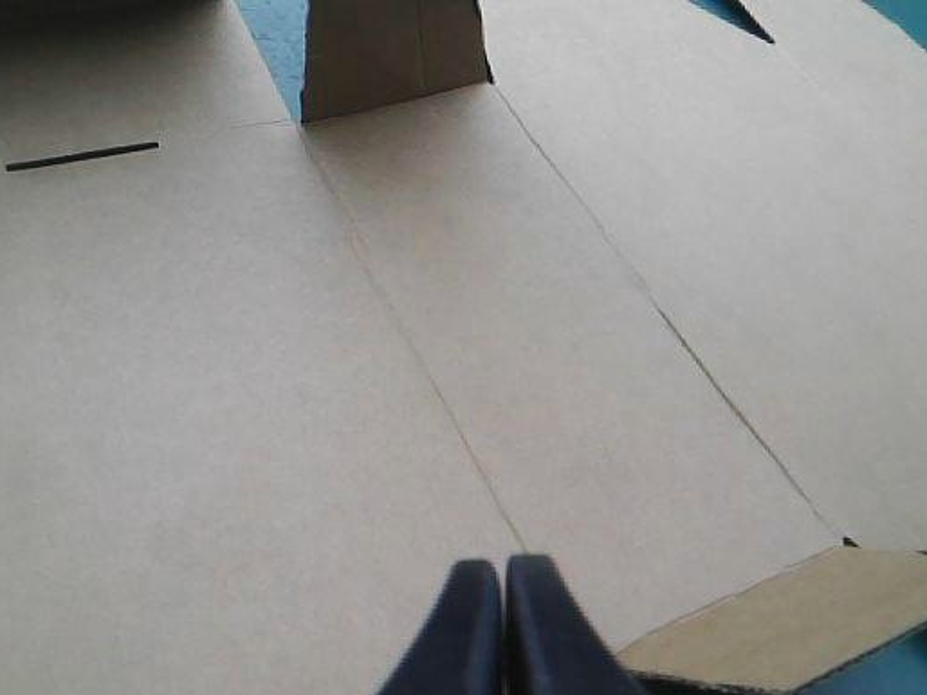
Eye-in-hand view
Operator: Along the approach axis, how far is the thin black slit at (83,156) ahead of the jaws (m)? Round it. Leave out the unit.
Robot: 0.28
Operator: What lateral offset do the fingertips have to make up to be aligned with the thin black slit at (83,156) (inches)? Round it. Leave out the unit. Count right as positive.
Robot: -7
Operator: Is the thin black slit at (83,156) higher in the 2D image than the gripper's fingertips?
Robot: yes
